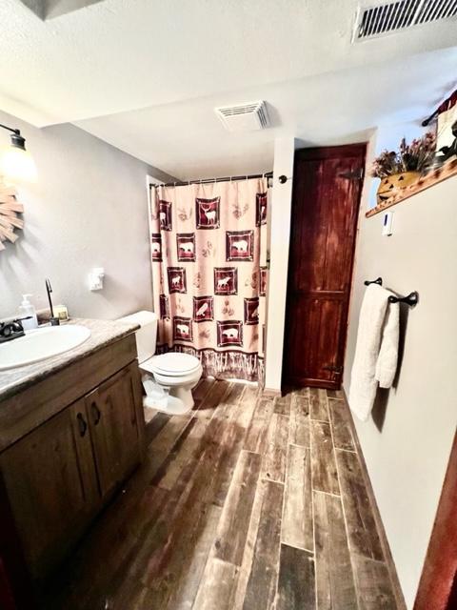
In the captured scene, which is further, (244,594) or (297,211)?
(297,211)

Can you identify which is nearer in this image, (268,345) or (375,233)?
(375,233)

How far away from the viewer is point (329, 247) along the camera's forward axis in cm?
202

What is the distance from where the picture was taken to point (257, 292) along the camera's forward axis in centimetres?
213

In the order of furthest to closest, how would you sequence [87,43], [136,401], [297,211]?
[297,211] > [136,401] > [87,43]

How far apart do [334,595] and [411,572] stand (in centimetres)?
31

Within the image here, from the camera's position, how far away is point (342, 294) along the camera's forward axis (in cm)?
208

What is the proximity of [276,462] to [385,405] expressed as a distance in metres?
0.75

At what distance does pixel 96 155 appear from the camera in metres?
1.71

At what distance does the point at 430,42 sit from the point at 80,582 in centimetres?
239

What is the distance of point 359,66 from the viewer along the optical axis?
1006 millimetres

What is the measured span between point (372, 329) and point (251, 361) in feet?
4.32

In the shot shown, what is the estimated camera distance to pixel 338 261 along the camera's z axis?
6.66ft

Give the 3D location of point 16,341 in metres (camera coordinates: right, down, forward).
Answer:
(-1.00, 0.17, 1.14)

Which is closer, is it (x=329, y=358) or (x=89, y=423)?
(x=89, y=423)

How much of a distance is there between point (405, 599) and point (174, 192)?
8.76 feet

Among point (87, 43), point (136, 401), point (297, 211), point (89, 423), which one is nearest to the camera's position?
point (87, 43)

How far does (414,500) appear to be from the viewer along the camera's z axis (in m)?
0.85

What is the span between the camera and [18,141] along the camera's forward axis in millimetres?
1104

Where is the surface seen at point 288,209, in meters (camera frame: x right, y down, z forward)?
(0.46, -0.74, 1.86)

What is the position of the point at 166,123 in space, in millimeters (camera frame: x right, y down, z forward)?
(-398, -1156, 1540)

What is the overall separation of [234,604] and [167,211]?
7.99 ft

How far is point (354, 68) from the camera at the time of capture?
1.10 metres
